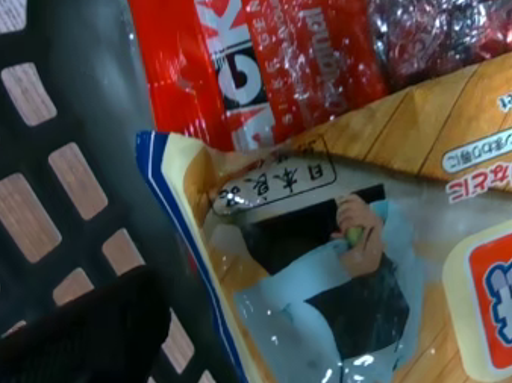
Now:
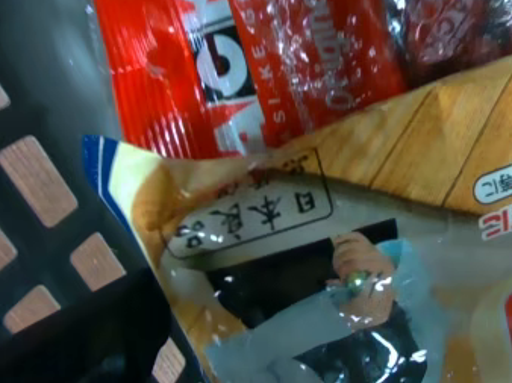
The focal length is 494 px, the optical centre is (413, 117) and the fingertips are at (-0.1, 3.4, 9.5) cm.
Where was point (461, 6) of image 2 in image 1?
[430, 30]
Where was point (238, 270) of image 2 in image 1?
[264, 225]
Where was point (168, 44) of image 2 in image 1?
[196, 63]
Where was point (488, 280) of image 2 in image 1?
[454, 237]
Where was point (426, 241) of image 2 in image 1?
[406, 202]
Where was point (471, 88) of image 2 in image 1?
[438, 90]
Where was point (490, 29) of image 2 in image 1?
[453, 47]
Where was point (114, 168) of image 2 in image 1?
[165, 152]
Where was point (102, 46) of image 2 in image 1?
[141, 65]
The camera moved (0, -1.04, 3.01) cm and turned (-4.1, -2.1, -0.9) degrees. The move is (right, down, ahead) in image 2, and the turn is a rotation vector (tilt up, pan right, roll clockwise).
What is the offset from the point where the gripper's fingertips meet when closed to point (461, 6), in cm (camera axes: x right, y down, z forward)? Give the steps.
Match in image 1: (430, 30)
Lens distortion: small
Without the rotation = (430, 30) rotated by (4.1, 2.1, 0.9) degrees = (450, -7)
Shift in y = -7 - 6 = -13 px
Pixels from centre = -7 - 117 = -124 px
Depth = (focal length × move down - pixels from centre × move ahead) / shift = (494 × (-1.04) - (-124) × 3.01) / (-13) = (-513.76 - (-373.24)) / (-13) = -140.52 / (-13) = 10.8 cm
Right of the camera = (x - centre x) × depth / focal length = (461 - 413) × 10.8 / 494 = 1.0 cm
Down from the camera = (y - centre y) × depth / focal length = (6 - 117) × 10.8 / 494 = -2.4 cm
Offset = (right, down, depth) - fingertips = (1.0, -2.4, 10.8) - (-0.1, 3.4, 9.5) = (1.1, -5.8, 1.3) cm
Between the fingers? no
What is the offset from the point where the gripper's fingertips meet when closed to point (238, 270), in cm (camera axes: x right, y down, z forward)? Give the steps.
Match in image 1: (264, 225)
Lens distortion: small
Without the rotation = (264, 225) rotated by (4.1, 2.1, 0.9) degrees = (284, 185)
Shift in y = 185 - 270 = -85 px
Pixels from centre = 185 - 117 = 68 px
Depth = (focal length × move down - pixels from centre × move ahead) / shift = (494 × (-1.04) - 68 × 3.01) / (-85) = (-513.76 - 204.68) / (-85) = -718.44 / (-85) = 8.5 cm
Right of the camera = (x - centre x) × depth / focal length = (238 - 413) × 8.5 / 494 = -3.0 cm
Down from the camera = (y - centre y) × depth / focal length = (270 - 117) × 8.5 / 494 = 2.6 cm
Offset = (right, down, depth) - fingertips = (-3.0, 2.6, 8.5) - (-0.1, 3.4, 9.5) = (-2.9, -0.8, -1.0) cm
Between the fingers? maybe
